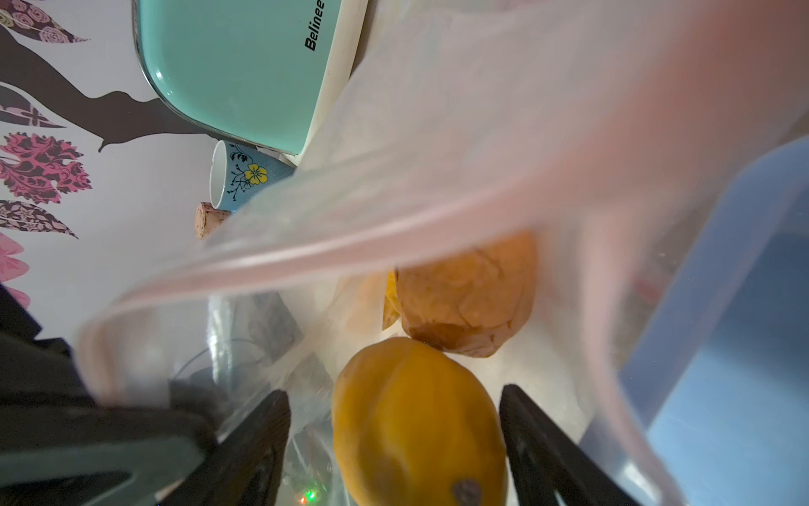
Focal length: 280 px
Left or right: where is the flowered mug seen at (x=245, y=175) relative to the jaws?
Left for the flowered mug seen at (x=245, y=175).
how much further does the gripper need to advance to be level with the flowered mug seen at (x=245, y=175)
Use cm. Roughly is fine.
Around 28 centimeters to go.
